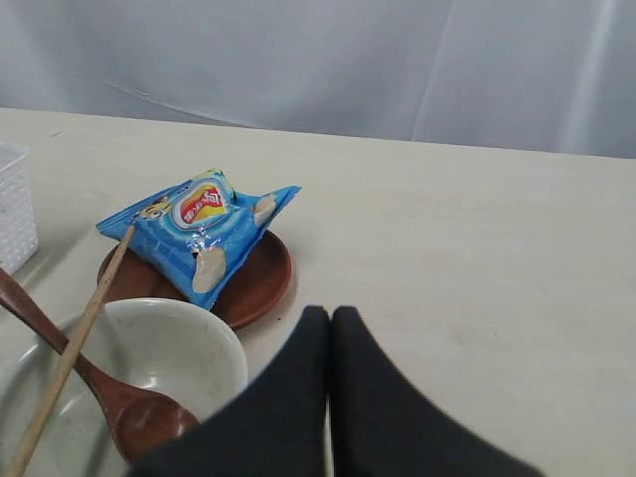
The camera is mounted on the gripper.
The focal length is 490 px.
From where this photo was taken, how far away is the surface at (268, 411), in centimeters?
7.0 centimeters
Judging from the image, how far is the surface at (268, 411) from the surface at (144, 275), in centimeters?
35.3 centimeters
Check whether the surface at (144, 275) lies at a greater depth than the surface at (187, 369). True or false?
True
